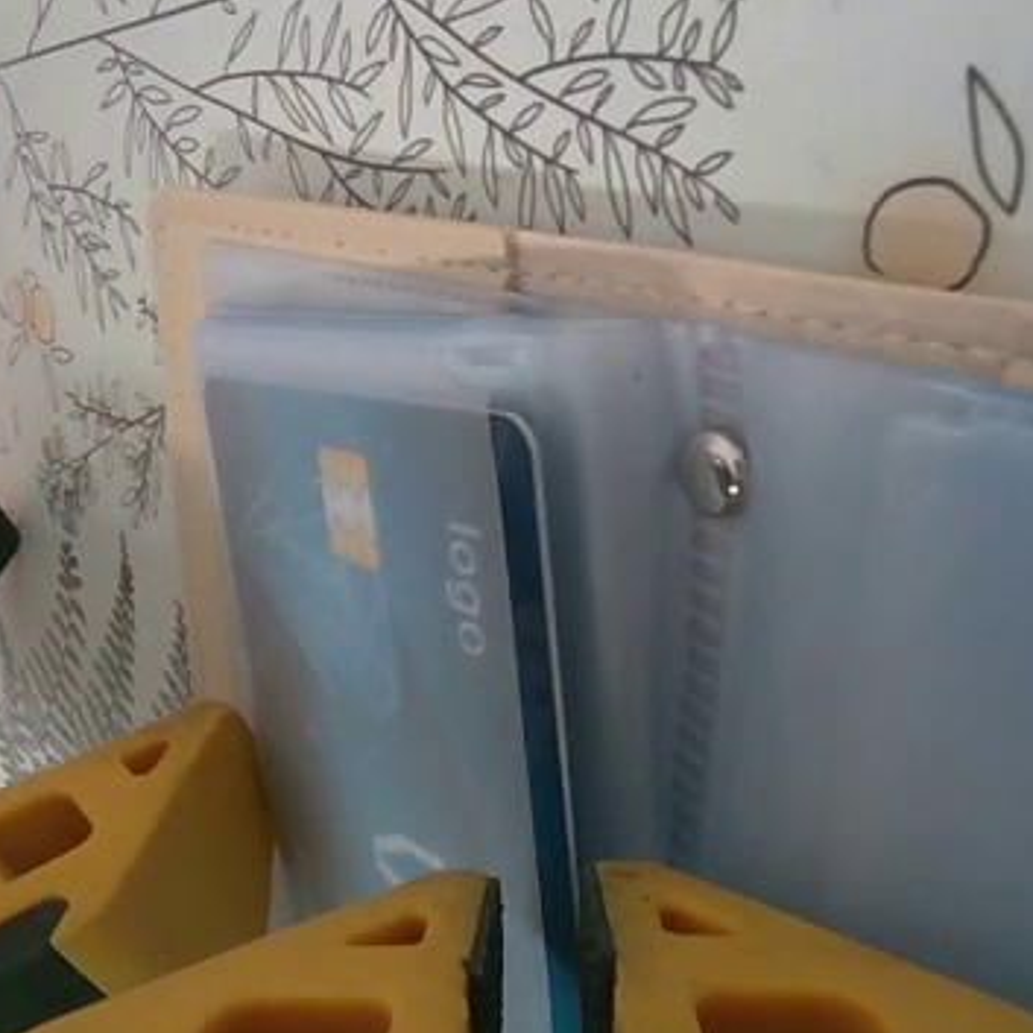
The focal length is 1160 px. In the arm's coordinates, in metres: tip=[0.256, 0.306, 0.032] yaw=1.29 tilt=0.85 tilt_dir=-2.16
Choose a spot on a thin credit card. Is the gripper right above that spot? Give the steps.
Thin credit card: at (387, 519)
Going straight down, the gripper lands at: (642, 870)
Offset right in the image ≈ -0.022 m
Offset up in the image ≈ 0.030 m
Image right, in the arm's axes = (cos(yaw), sin(yaw)) = (cos(1.29), sin(1.29)) = (0.277, 0.961)
Image up, in the arm's axes = (-sin(yaw), cos(yaw)) = (-0.961, 0.277)
Move = offset right * image right + offset up * image up = -0.022 * (0.277, 0.961) + 0.030 * (-0.961, 0.277) = (-0.035, -0.013) m
Target = tip + move = (0.256, 0.306) + (-0.035, -0.013) = (0.221, 0.293) m
Length of the move = sqrt((-0.035)^2 + (-0.013)^2) = 0.037 m
Lined up (within 0.02 m)? 0.037 >= 0.02, so no
